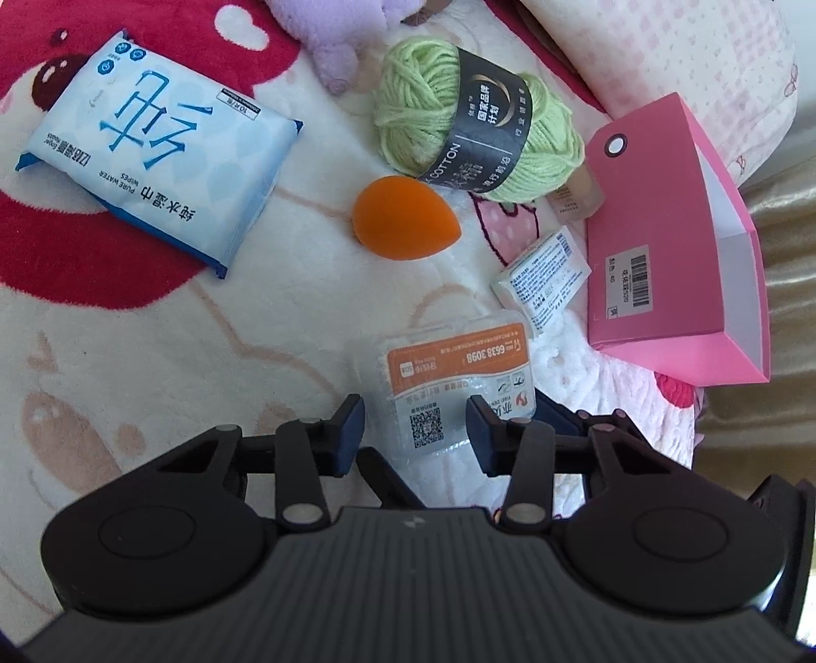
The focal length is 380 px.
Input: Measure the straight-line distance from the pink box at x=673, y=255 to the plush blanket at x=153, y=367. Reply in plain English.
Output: The direct distance between the pink box and the plush blanket works out to 29.2 centimetres.
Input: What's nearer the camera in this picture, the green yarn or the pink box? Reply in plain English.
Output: From the camera's viewpoint, the closer of the green yarn and the pink box is the green yarn.
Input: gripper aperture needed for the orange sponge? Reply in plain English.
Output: In reality, the orange sponge is 4.3 centimetres wide.
